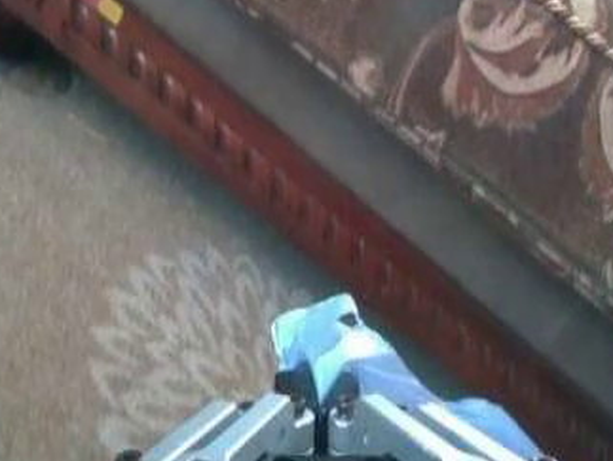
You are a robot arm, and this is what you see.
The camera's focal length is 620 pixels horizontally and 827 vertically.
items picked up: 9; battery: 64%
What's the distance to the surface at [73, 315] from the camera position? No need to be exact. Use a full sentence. From where the picture was taken, the surface at [73, 315] is about 61 cm away.
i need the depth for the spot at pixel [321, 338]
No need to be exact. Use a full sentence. Looking through the camera, the spot at pixel [321, 338] is about 21 cm away.
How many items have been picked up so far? 9 items have been picked up so far.
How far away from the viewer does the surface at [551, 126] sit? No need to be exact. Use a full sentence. The estimated depth of the surface at [551, 126] from the camera is 63 cm.
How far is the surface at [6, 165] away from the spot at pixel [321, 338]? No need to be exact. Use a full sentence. Between the surface at [6, 165] and the spot at pixel [321, 338], the distance is 59 cm.
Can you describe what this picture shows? A gripper with a crumpled light blue item at its tips is above a beige patterned floor covering, beside a reddish-brown ridged edge and brown patterned fabric.
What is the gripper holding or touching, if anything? A crumpled light blue item
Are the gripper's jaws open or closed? Closed or nearly closed
